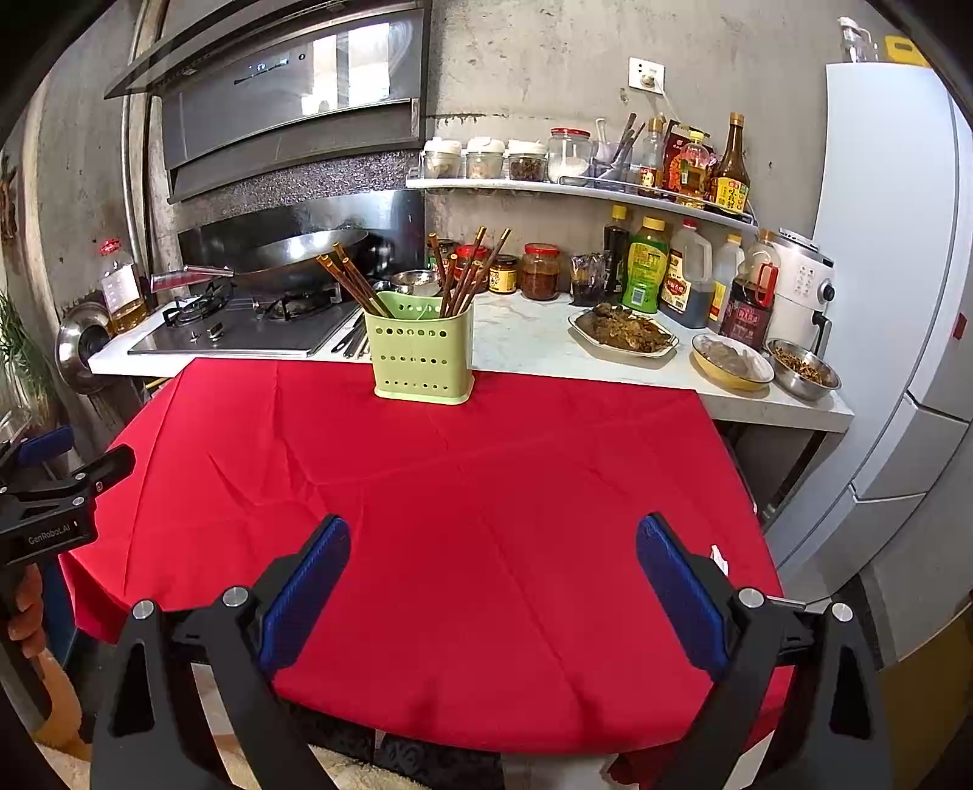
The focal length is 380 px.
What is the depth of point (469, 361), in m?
0.520
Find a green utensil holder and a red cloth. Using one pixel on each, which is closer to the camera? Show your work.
Green utensil holder: at (420, 352), depth ≈ 48.2 cm
Red cloth: at (494, 612), depth ≈ 29.3 cm
Compare the depths: 29.3 < 48.2
Closer: red cloth
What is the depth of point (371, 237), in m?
0.883
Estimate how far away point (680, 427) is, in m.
0.498
